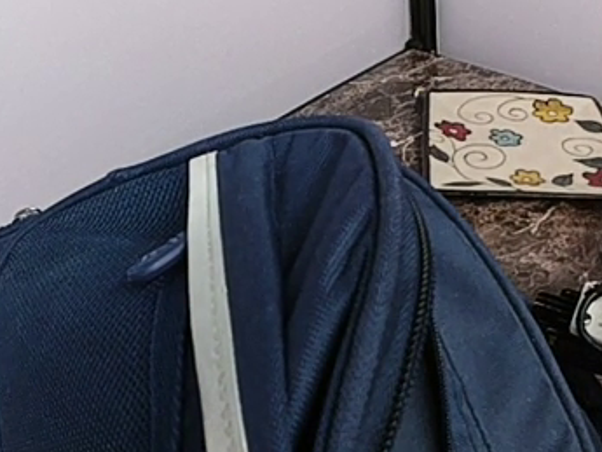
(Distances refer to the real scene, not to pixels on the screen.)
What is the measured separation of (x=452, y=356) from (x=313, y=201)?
0.272 ft

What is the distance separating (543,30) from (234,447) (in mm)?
819

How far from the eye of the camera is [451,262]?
0.210 meters

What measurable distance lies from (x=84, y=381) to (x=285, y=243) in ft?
0.265

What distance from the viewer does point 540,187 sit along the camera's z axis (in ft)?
1.775

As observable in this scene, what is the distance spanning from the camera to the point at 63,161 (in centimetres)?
57.4

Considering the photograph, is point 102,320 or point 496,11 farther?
point 496,11

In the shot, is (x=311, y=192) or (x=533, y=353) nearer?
(x=311, y=192)

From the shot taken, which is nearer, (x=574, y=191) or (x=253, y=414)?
(x=253, y=414)

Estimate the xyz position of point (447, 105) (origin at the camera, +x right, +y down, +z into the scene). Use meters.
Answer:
(0.172, -0.143, 0.684)

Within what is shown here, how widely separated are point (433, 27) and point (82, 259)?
0.829 metres

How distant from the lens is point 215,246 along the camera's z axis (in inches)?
5.44

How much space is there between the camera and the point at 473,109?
67.4cm

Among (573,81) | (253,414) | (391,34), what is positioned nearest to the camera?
(253,414)

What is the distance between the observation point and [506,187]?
54.8 centimetres

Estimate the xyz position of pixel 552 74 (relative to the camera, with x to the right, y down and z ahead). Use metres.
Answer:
(0.359, -0.223, 0.793)

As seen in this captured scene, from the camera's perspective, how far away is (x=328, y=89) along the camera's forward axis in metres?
0.816

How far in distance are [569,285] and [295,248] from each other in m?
0.394

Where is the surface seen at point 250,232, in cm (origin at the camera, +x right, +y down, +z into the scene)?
(-1.2, 0.2, 13.8)

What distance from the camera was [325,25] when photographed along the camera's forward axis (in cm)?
76.3

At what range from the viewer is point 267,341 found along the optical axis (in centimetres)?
11.1

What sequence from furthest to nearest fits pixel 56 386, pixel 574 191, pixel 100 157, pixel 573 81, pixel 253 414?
pixel 573 81 → pixel 100 157 → pixel 574 191 → pixel 56 386 → pixel 253 414

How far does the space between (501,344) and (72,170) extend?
502mm
